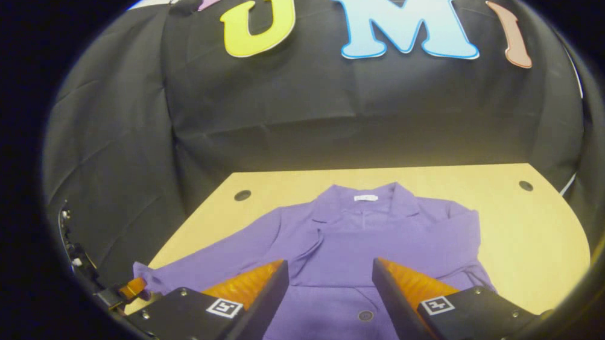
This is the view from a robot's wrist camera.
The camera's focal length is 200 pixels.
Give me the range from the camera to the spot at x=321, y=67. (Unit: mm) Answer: The camera is 456 mm from the spot at x=321, y=67.
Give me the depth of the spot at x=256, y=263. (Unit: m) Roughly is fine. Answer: The spot at x=256, y=263 sits about 0.31 m away.
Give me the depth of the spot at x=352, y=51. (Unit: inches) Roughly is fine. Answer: Around 16 in.
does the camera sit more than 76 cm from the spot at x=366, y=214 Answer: No
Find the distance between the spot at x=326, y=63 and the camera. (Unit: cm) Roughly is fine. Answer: It's 44 cm away.
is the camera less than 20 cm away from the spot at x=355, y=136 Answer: No
